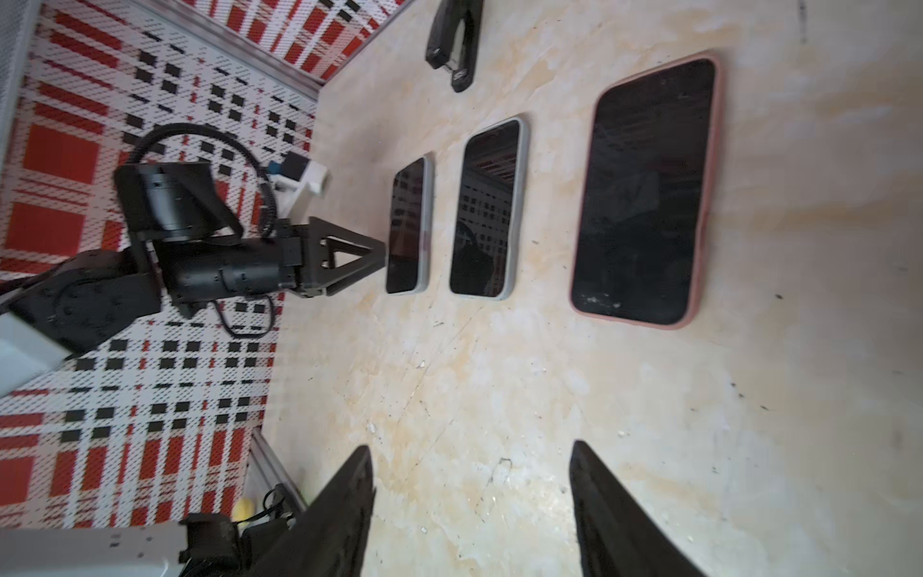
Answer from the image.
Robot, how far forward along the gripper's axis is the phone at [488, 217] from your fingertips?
22.0 cm
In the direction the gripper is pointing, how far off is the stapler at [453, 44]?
32.9 cm
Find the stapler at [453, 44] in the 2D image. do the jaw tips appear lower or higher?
Lower
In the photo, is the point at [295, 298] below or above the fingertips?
Above
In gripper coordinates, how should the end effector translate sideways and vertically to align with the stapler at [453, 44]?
1.0 cm left, then 14.0 cm up
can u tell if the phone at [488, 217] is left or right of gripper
Right
